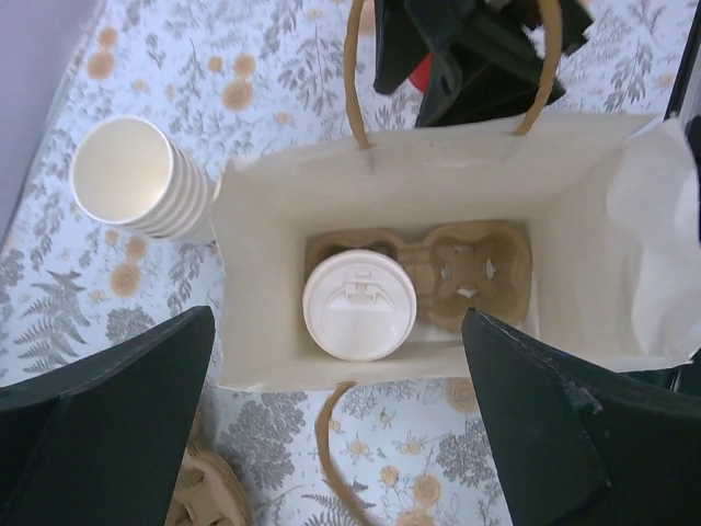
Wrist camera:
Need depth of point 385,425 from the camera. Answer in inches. 17.7
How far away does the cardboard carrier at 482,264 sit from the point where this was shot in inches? 14.4
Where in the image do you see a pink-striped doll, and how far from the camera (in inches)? not found
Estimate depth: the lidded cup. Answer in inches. 13.1
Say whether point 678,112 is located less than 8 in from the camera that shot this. no
